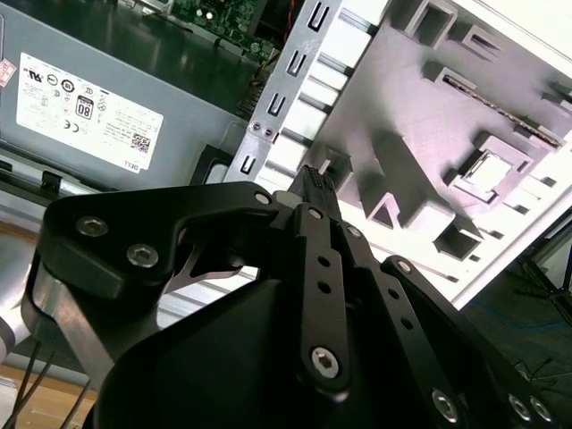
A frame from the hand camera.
Q1. Point (445, 15) — depth in cm? Tell me briefly.
A1. About 27.0cm.

Q2. Is point (39, 256) nearer the camera than point (269, 147), or is it the reverse? Tell me briefly.
A2. Point (39, 256) sits closer.

Q3. Relative to the camera, is point (418, 181) farther off than point (537, 338)?
A3. No

Q4. what depth is point (254, 65) at
Measure in cm. Tell me briefly.
A4. Close to 31.8cm.

Q5. Point (382, 16) and point (269, 147): distance in cm? Tell me briefly.
A5. It's about 20.0cm.

